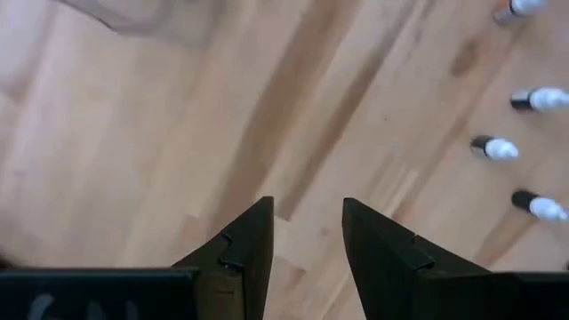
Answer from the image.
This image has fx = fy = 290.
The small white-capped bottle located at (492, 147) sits 0.216 m from the gripper's fingertips.
